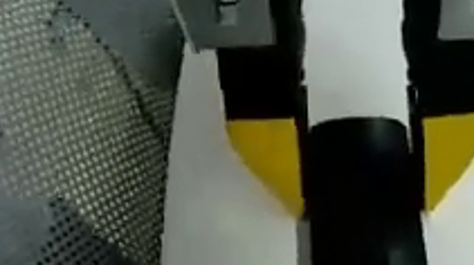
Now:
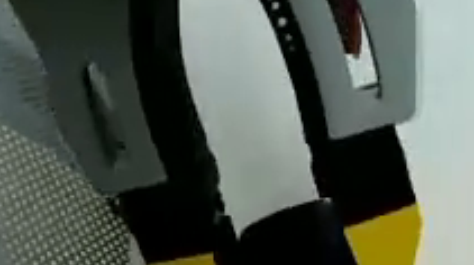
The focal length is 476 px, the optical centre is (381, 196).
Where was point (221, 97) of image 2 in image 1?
out of view
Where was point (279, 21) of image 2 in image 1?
out of view
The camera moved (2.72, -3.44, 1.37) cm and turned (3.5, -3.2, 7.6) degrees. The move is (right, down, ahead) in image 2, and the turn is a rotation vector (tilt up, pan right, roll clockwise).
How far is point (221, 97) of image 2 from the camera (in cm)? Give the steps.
In image 1: out of view, so can't triangulate
Depth ≈ 21.9 cm
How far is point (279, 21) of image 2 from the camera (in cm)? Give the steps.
In image 1: out of view, so can't triangulate
Depth ≈ 10.3 cm
